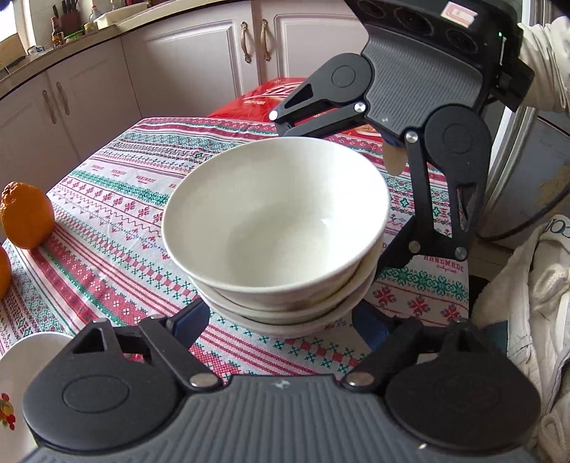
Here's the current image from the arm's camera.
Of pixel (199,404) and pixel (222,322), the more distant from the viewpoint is pixel (222,322).
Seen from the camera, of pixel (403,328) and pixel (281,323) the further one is pixel (281,323).
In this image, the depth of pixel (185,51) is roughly 73.0 cm.
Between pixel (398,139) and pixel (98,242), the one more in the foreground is pixel (398,139).
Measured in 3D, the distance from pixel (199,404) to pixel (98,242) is 26.7 cm.
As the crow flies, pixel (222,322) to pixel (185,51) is 96.5 cm.
